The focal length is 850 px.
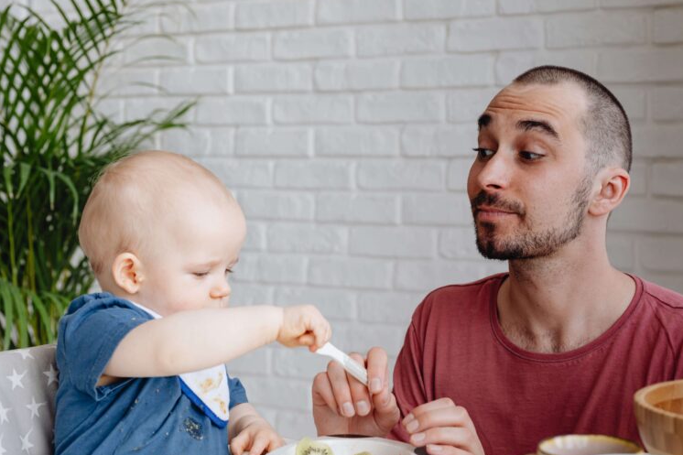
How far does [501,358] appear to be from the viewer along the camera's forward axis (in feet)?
4.62

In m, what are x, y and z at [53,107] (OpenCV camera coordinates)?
(-0.81, -0.34, 2.39)

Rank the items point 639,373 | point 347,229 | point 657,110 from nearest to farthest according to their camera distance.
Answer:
point 639,373 → point 657,110 → point 347,229

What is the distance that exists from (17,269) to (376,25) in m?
1.26

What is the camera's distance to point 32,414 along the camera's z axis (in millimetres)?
1064

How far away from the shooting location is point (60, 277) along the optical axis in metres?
2.69

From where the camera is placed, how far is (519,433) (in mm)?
1363

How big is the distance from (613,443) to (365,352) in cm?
185

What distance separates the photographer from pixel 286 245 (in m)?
2.66

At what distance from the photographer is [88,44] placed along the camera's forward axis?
9.57 feet

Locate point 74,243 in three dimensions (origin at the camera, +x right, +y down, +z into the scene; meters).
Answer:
(-0.78, 0.05, 2.49)

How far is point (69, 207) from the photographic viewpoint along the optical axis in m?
2.41

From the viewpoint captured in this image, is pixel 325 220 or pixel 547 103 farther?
pixel 325 220

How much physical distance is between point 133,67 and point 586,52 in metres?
1.48

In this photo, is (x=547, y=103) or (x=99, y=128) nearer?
(x=547, y=103)

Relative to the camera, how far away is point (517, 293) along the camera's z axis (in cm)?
146

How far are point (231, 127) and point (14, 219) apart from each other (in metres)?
0.72

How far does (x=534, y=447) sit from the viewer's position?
1.34 metres

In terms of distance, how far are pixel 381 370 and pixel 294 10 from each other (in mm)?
1784

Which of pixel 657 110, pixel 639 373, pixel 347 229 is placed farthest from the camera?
pixel 347 229

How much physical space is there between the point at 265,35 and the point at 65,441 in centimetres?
187

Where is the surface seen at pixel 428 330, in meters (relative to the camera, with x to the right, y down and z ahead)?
(0.15, 0.18, 1.51)

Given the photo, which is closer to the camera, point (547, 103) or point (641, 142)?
point (547, 103)
